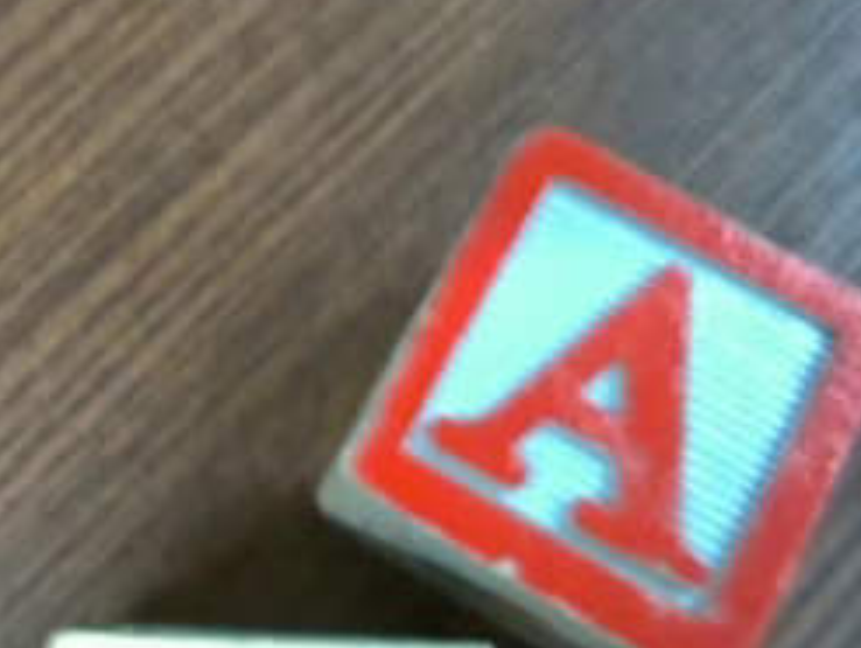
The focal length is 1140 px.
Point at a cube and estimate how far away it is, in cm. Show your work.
Pixel: (610, 425)
Edges: (420, 309), (810, 530)
Size in pixels = √((810 − 420)² + (530 − 309)²) = 448 px
True size ≈ 3.0 cm
Distance from the camera = focal length × true size / size in pixels = 1140 × 3.0 / 448 = 7.6 cm
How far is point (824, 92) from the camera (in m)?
0.11
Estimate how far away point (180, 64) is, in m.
0.11
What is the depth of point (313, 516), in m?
0.10
